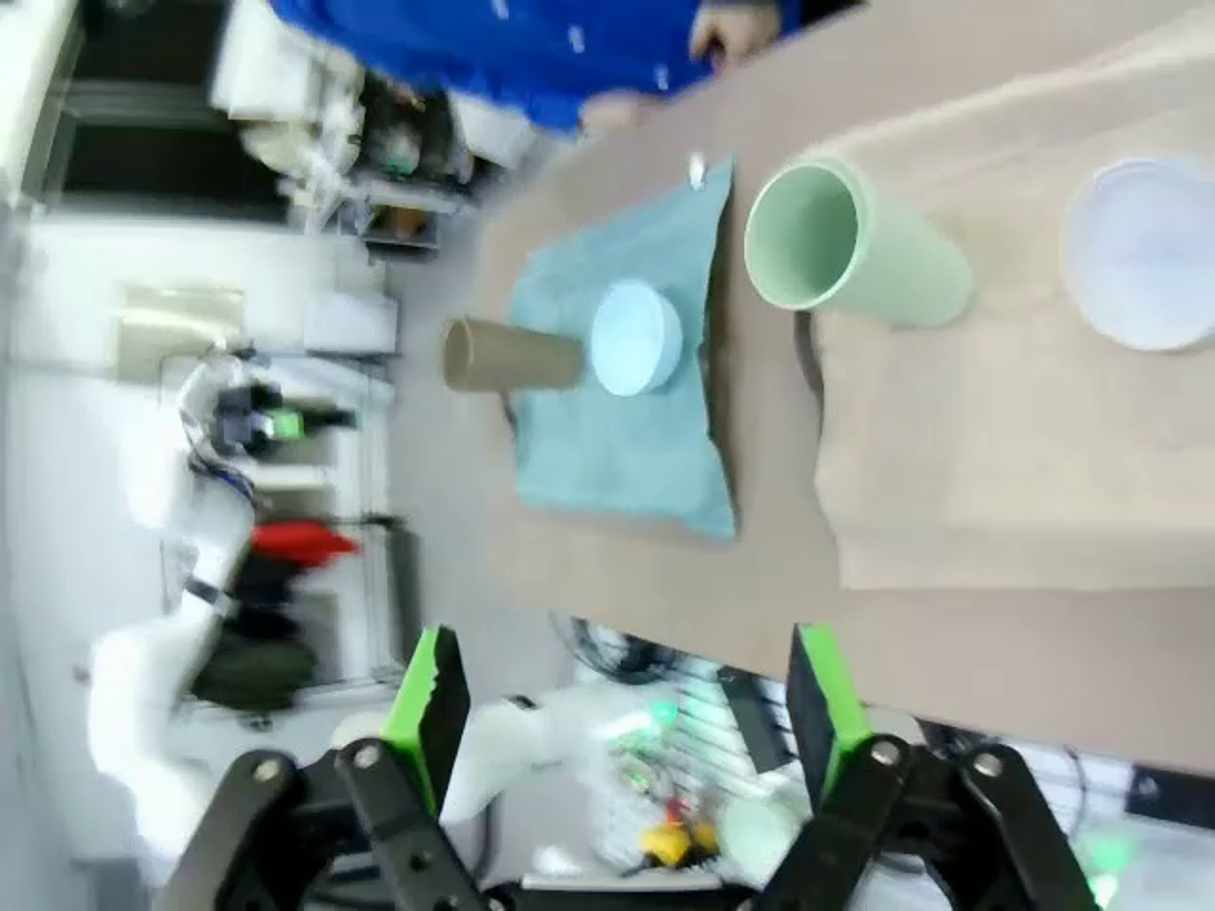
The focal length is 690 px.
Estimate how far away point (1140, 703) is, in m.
0.339
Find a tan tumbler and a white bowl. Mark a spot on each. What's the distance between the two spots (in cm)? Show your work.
Tan tumbler: pixel (486, 355), depth ≈ 77.4 cm
White bowl: pixel (635, 331), depth ≈ 66.8 cm
Difference in the image plane ≈ 16.7 cm
Depth difference = 77.4 − 66.8 = 10.6 cm
Distance = √(difference in the image plane² + depth difference²) = √(16.7² + 10.6²) = 19.8 cm
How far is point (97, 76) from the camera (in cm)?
267.5
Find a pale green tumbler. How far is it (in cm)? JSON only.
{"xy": [828, 241], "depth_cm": 42.0}
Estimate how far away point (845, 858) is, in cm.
7.7
